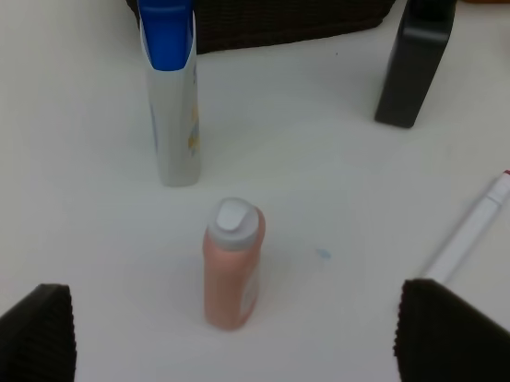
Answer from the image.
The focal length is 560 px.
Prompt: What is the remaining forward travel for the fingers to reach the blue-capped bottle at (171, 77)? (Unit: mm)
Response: 238 mm

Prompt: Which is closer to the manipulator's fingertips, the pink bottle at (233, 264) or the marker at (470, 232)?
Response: the pink bottle

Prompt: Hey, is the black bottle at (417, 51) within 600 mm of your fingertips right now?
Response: yes

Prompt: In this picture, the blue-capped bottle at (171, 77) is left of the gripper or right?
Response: left

